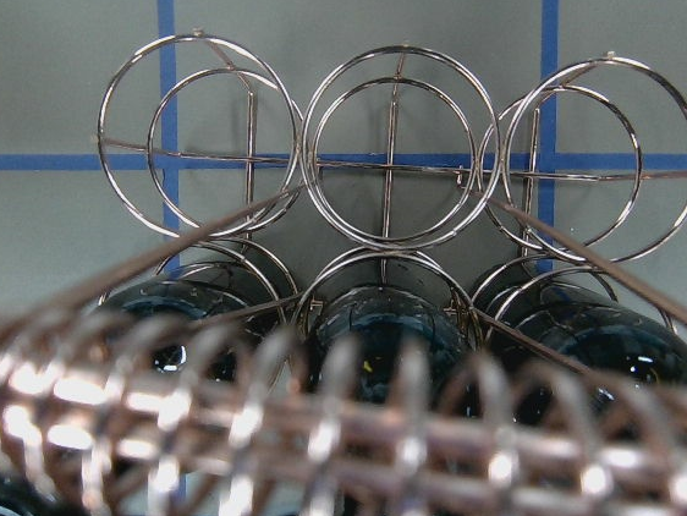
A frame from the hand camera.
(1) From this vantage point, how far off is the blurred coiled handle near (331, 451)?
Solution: Around 10.9 centimetres.
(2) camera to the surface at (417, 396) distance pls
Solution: It's about 17.8 centimetres away.
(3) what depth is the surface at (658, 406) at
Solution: About 15.1 centimetres from the camera.
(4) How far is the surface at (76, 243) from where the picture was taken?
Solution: About 36.7 centimetres from the camera.
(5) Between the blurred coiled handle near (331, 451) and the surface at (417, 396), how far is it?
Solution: Estimated: 7.5 centimetres.
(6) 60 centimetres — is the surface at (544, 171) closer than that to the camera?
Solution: yes
